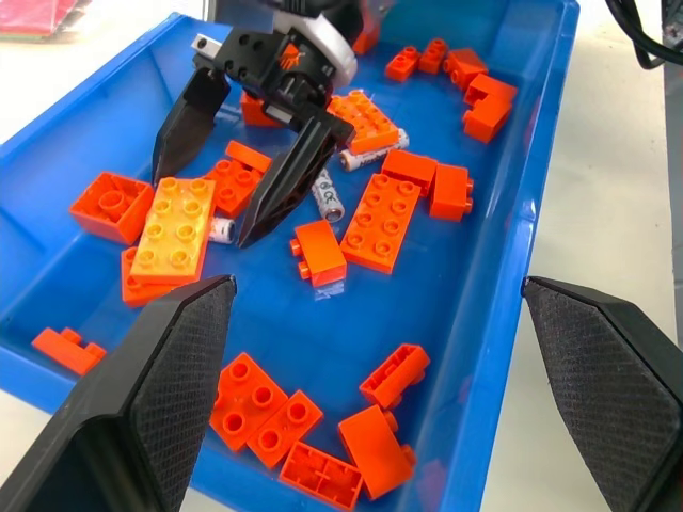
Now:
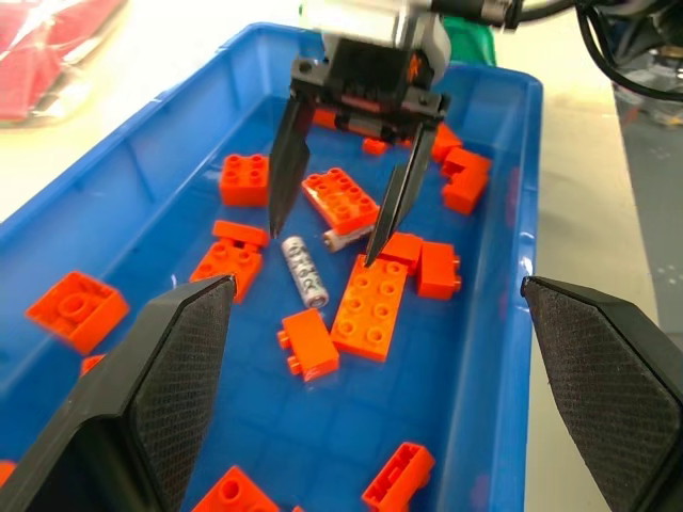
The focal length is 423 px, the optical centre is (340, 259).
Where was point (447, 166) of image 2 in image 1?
[470, 93]
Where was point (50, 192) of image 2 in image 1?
[77, 93]
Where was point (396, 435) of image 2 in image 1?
[397, 337]
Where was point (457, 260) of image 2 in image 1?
[470, 184]
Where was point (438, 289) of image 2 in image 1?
[449, 209]
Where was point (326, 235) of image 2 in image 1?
[342, 153]
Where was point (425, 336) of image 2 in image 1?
[432, 253]
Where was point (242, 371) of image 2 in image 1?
[256, 274]
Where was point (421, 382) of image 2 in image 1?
[424, 293]
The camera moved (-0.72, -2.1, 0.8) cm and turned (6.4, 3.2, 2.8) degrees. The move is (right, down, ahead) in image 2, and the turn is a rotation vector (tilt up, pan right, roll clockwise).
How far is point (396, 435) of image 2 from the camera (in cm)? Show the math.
Match in image 1: (397, 337)
Lens distortion: small
Without the rotation = (397, 337) rotated by (-6.4, -3.2, -2.8) degrees = (379, 384)
Shift in y = 384 - 435 = -51 px
Pixels from centre = 384 - 259 = 125 px
Depth = (focal length * move down - pixels from centre * move ahead) / shift = (423 * (-2.1) - 125 * 0.8) / (-51) = (-888.3 - 100) / (-51) = -988.3 / (-51) = 19.4 cm
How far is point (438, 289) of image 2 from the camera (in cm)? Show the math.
Match in image 1: (449, 209)
Lens distortion: small
Without the rotation = (449, 209) rotated by (-6.4, -3.2, -2.8) degrees = (422, 252)
Shift in y = 252 - 289 = -37 px
Pixels from centre = 252 - 259 = -7 px
Depth = (focal length * move down - pixels from centre * move ahead) / shift = (423 * (-2.1) - (-7) * 0.8) / (-37) = (-888.3 - (-5.6)) / (-37) = -882.7 / (-37) = 23.9 cm
